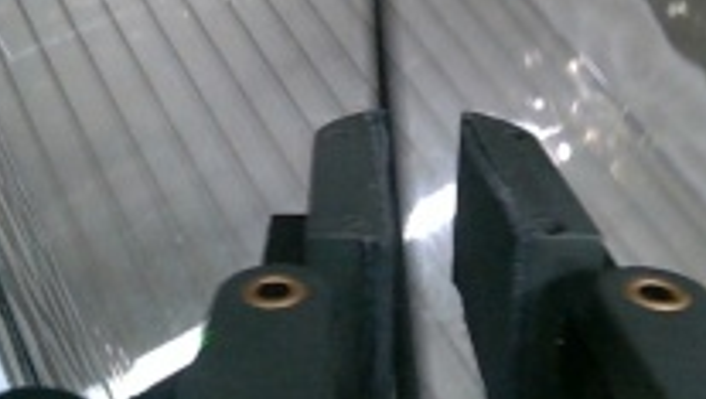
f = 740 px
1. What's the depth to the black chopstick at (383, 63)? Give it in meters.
I'd say 0.204 meters.
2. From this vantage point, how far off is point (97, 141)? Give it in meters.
Roughly 0.190 meters.
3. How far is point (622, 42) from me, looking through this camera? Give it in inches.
Point (622, 42) sits about 7.6 inches away.
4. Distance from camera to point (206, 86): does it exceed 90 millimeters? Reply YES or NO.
YES.
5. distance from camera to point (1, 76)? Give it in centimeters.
Around 19.6 centimeters.
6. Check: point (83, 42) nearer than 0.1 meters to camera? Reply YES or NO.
NO.
